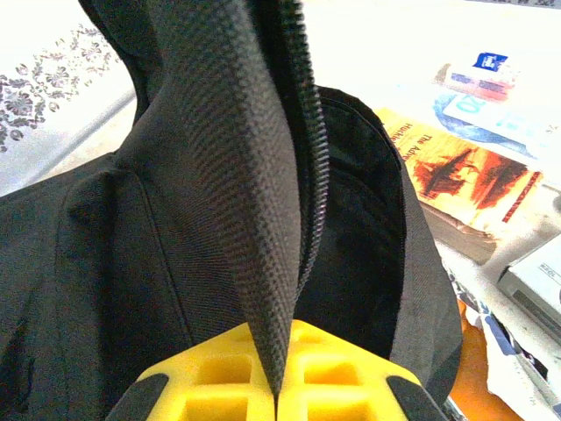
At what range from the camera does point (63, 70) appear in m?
0.457

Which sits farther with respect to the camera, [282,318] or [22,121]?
[22,121]

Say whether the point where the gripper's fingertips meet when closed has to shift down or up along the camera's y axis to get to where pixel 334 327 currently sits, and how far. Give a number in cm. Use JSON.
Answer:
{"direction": "down", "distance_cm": 4.9}

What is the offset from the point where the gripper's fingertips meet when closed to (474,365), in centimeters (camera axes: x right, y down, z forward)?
(12.1, 5.8, 11.5)

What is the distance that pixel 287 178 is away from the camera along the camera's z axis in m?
0.060

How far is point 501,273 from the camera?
25.7 cm

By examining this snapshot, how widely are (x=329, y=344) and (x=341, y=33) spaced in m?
0.546

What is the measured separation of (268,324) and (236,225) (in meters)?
0.020

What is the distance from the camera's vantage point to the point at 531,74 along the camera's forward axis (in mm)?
401

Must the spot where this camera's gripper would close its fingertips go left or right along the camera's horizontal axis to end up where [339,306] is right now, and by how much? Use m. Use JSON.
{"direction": "right", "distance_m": 0.048}

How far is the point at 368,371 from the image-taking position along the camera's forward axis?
0.066 metres

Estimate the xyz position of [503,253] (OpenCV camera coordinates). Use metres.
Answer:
(0.191, 0.034, 0.284)

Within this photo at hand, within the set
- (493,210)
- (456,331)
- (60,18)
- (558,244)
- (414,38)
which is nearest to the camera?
(456,331)

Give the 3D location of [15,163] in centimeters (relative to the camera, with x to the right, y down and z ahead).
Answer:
(-34.1, -6.5, 44.8)

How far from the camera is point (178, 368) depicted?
0.066 m

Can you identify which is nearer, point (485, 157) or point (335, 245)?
point (335, 245)

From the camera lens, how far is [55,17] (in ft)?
1.405

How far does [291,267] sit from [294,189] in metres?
0.015

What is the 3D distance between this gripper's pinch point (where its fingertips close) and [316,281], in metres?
0.183

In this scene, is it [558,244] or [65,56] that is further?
[65,56]

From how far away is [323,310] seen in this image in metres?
0.259

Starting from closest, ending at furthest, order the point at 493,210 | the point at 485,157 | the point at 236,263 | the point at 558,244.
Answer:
the point at 236,263 < the point at 558,244 < the point at 493,210 < the point at 485,157

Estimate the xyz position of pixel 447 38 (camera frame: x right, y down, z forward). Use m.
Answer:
(0.238, -0.241, 0.470)

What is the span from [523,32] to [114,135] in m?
0.564

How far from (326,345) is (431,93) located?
416 mm

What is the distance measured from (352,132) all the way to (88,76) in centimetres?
41.2

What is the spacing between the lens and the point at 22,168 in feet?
1.498
